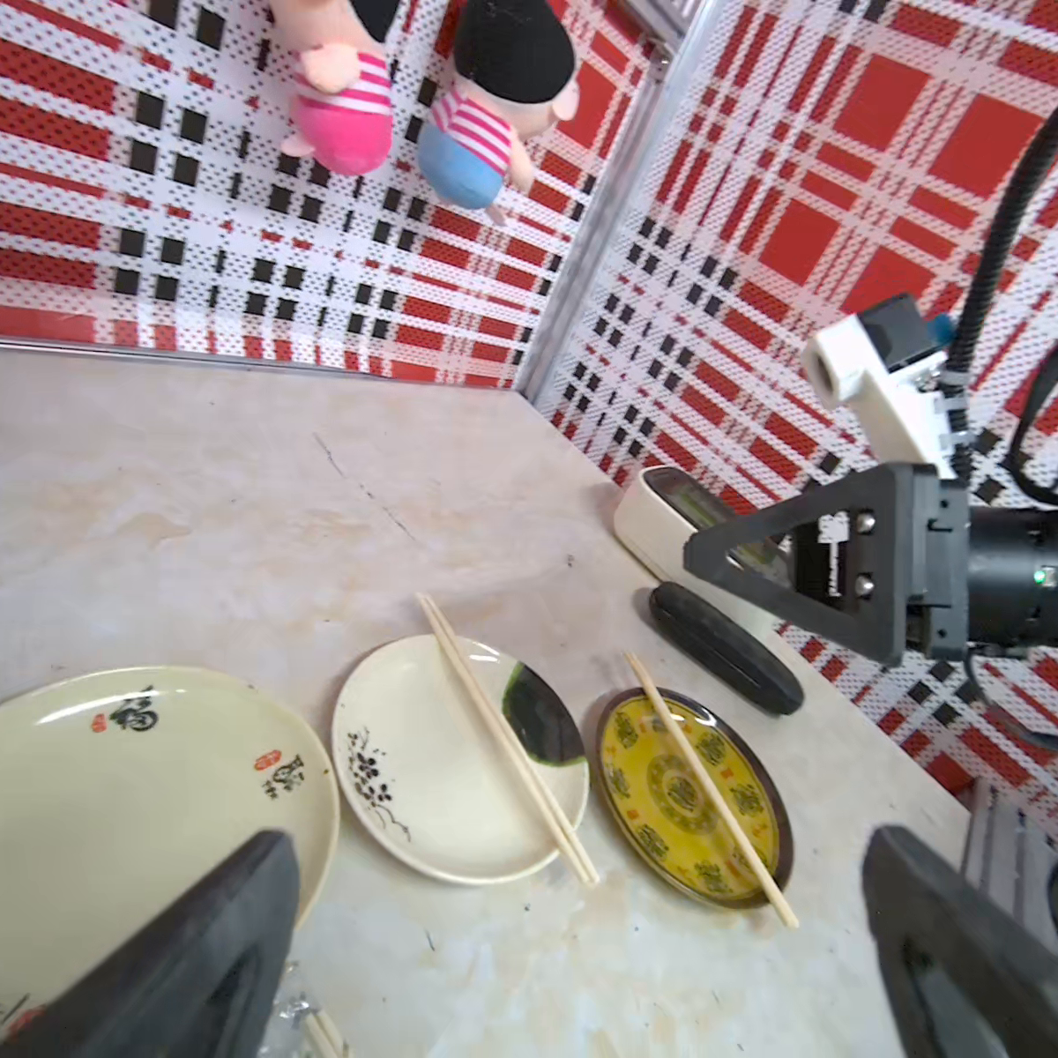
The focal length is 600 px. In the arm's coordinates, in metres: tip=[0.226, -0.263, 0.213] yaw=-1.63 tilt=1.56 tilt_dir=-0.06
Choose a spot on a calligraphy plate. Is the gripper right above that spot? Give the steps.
Calligraphy plate: at (100, 787)
Spot straight below the gripper: below the image
Error right in the image ≈ -0.129 m
Error up in the image ≈ 0.113 m
Image right, in the arm's axes = (cos(yaw), sin(yaw)) = (cos(-1.63), sin(-1.63)) = (-0.059, -0.998)
Image up, in the arm's axes = (-sin(yaw), cos(yaw)) = (0.998, -0.059)
Move = error right × image right + error up × image up = -0.129 × (-0.059, -0.998) + 0.113 × (0.998, -0.059) = (0.120, 0.122) m
Target = tip + move = (0.226, -0.263) + (0.120, 0.122) = (0.346, -0.141) m
Length of the move = √(0.120² + 0.122²) = 0.171 m
Lined up (within 0.02 m)? 0.171 ≥ 0.02, so no
